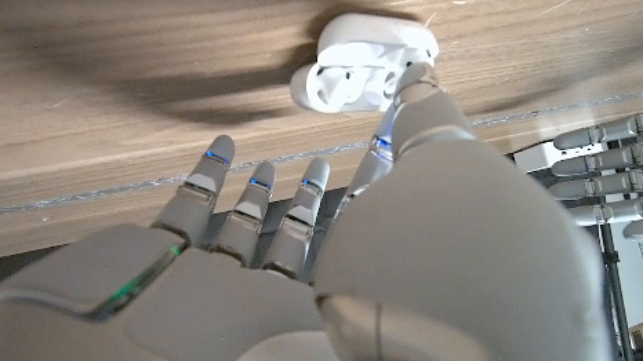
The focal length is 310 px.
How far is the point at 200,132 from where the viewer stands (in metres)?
0.202

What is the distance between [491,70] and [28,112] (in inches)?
10.81

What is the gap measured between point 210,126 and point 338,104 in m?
0.096

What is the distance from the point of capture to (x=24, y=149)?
162 millimetres

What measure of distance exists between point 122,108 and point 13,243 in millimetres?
382

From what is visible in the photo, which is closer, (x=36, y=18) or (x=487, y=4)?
(x=36, y=18)

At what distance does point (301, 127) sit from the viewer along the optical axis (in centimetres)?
24.0

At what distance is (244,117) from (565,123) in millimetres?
495

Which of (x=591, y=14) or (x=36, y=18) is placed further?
(x=591, y=14)

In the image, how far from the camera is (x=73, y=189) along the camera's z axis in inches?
9.42

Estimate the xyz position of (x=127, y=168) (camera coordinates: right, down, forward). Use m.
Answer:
(-0.152, -0.008, 0.229)

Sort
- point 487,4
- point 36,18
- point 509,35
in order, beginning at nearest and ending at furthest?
point 36,18 < point 487,4 < point 509,35

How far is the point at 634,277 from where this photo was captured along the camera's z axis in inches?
81.06

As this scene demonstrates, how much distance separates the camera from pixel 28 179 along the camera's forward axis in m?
0.201

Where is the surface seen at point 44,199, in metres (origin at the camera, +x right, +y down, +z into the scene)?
(-0.238, 0.015, 0.244)

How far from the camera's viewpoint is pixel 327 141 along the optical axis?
0.954ft

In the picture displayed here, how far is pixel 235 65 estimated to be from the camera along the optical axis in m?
0.143

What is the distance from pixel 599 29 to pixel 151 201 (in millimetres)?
407

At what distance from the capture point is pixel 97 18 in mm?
99

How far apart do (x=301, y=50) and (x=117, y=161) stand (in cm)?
15.8

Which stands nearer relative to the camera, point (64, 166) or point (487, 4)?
point (487, 4)

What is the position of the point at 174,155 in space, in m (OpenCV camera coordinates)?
(-0.113, -0.018, 0.227)

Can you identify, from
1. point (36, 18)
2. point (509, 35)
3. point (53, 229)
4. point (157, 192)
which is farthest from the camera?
point (53, 229)
